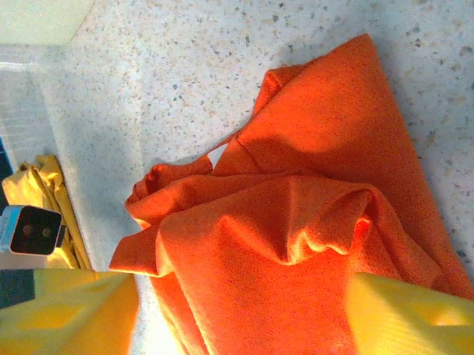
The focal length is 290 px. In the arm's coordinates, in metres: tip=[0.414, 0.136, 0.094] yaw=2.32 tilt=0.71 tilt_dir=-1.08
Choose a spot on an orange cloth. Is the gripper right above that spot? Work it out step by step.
Orange cloth: at (315, 197)
Where the gripper would land: (299, 242)
Offset right in the picture ≈ -0.001 m
Offset up in the picture ≈ 0.017 m
Picture right, in the arm's axes = (cos(yaw), sin(yaw)) = (cos(2.32), sin(2.32)) = (-0.681, 0.732)
Picture up, in the arm's axes = (-sin(yaw), cos(yaw)) = (-0.732, -0.681)
Move = offset right · picture right + offset up · picture up = -0.001 · (-0.681, 0.732) + 0.017 · (-0.732, -0.681) = (-0.012, -0.012) m
New position = tip + move = (0.414, 0.136) + (-0.012, -0.012) = (0.402, 0.124) m
Length of the move = √((-0.012)² + (-0.012)²) = 0.017 m
Lined up (within 0.02 m)? 0.017 < 0.02, so yes
